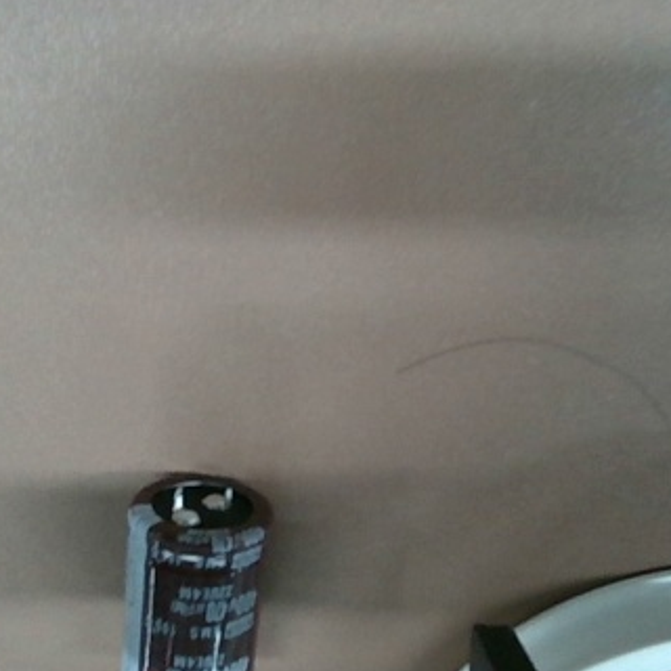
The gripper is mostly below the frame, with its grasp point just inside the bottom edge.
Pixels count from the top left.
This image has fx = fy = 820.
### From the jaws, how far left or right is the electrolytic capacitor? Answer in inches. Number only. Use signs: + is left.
0.3

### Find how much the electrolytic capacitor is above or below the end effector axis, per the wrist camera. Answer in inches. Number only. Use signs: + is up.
0.6

